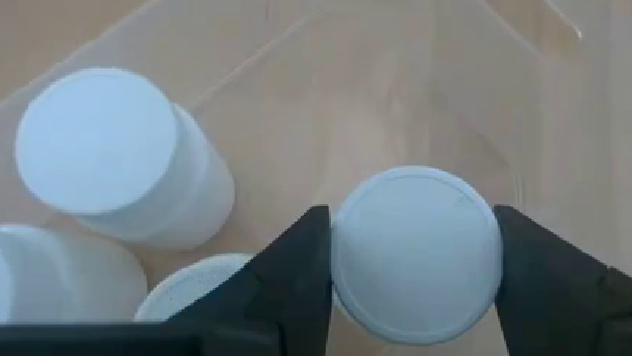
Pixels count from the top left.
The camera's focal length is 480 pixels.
Check whether the distance from the camera to the point at [543, 259] exceeds 4 cm.
Answer: yes
depth of the small white cylindrical pill bottle seen at [416, 253]
Answer: ~9.6 cm
camera to the point at [363, 164] distance pls
Answer: ~18.9 cm
please estimate depth for the point at [332, 78]
Answer: ~19.7 cm
Looking at this photo, what's the depth of the point at [271, 71]?
Answer: ~19.7 cm
camera to the point at [94, 140] distance pls
Answer: ~11.5 cm
